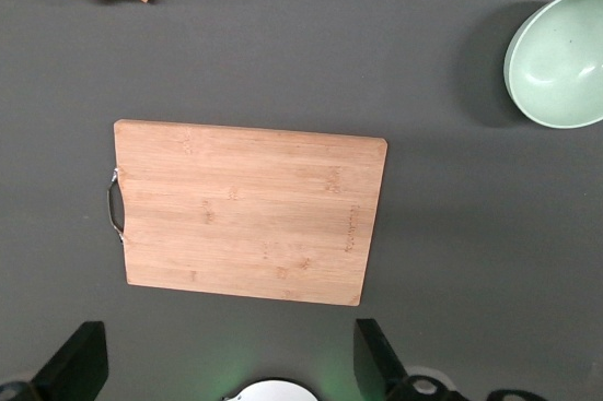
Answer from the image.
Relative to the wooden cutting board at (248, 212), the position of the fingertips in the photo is lower.
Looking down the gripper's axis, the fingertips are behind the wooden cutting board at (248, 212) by 383 millimeters.
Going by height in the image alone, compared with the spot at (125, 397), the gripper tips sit higher.
